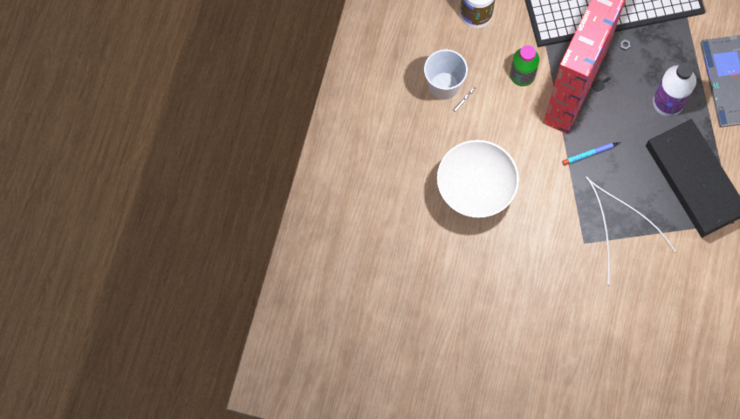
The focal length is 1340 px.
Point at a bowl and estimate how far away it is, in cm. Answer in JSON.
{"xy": [477, 179], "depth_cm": 270.0}
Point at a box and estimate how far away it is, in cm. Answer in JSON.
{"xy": [582, 62], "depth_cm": 245.2}
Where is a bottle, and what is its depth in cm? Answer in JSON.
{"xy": [524, 65], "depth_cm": 268.1}
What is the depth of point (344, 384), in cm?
258.3
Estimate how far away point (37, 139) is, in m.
3.420
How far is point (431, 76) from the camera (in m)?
2.752
